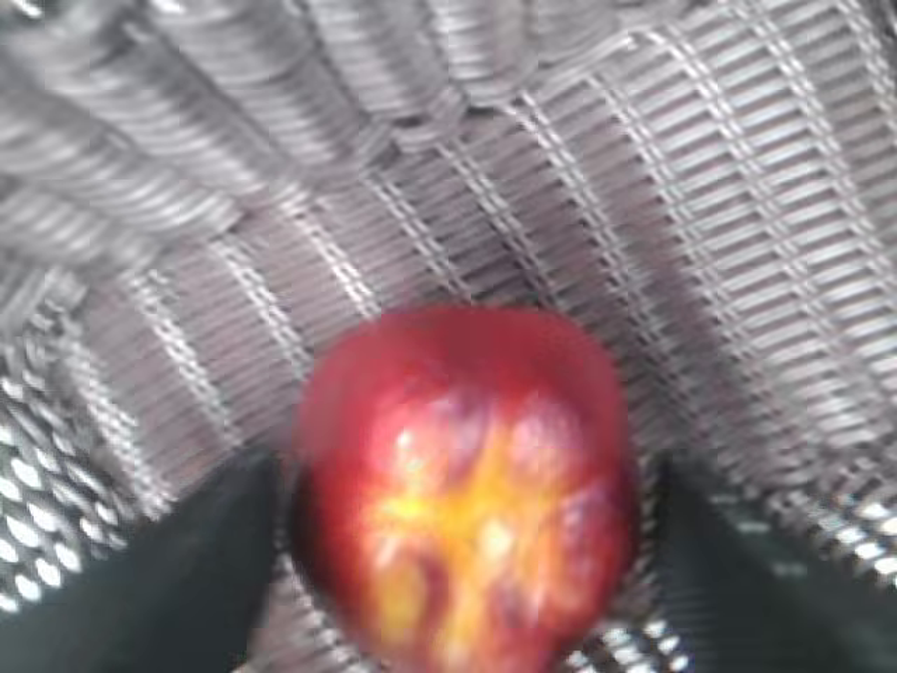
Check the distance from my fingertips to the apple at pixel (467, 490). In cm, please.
About 2.9 cm
